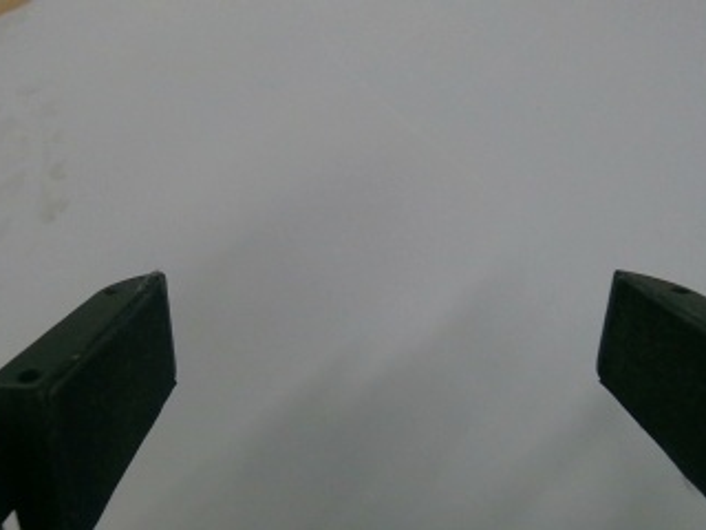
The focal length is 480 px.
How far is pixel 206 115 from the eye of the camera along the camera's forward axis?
0.681ft

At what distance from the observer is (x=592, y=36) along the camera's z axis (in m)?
0.207

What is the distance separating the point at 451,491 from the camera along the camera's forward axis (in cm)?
12.0

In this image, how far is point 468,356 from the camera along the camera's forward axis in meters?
0.137

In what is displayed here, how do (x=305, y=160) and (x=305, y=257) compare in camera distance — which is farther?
(x=305, y=160)

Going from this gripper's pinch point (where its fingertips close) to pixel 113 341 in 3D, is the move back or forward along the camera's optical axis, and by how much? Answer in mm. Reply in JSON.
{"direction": "back", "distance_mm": 42}

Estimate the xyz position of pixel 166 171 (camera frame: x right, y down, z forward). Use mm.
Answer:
(-76, -38, 192)

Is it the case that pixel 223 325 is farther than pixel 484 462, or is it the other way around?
pixel 223 325

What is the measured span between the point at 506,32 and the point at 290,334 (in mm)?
167

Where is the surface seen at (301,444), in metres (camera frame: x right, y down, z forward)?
(-0.014, 0.049, 0.129)

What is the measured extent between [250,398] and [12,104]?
205 mm

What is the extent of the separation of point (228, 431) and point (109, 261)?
0.081m

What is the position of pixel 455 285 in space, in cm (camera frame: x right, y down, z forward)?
(3.2, 0.6, 15.0)

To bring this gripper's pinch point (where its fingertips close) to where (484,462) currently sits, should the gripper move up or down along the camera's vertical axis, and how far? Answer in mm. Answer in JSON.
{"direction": "down", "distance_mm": 43}

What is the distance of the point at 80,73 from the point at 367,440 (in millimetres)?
230

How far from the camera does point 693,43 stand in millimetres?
198

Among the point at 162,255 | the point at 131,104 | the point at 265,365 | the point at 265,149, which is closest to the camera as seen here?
the point at 265,365

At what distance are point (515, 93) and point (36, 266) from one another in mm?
196

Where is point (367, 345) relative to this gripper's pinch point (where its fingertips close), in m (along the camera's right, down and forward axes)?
(-0.001, 0.017, 0.029)

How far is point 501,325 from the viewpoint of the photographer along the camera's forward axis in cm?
14.1

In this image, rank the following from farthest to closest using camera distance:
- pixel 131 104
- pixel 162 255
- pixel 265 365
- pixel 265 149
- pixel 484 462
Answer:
pixel 131 104, pixel 265 149, pixel 162 255, pixel 265 365, pixel 484 462

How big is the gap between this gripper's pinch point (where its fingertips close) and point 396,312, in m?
0.035

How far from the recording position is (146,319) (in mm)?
83

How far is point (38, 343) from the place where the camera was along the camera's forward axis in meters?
0.067

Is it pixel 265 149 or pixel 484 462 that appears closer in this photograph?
pixel 484 462

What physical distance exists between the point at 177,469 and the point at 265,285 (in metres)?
0.060

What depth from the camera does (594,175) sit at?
0.548 ft
